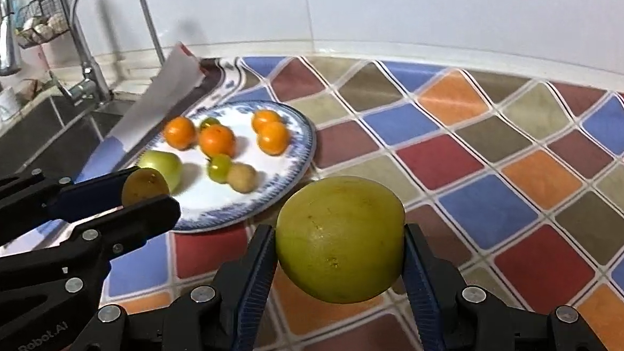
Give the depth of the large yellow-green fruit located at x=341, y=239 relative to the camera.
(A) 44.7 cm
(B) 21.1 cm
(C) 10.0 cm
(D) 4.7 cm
(C) 10.0 cm
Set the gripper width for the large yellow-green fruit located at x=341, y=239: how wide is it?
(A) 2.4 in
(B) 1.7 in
(B) 1.7 in
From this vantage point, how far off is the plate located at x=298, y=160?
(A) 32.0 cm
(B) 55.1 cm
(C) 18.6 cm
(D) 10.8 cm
(A) 32.0 cm
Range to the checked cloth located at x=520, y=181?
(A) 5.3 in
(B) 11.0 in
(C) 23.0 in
(B) 11.0 in
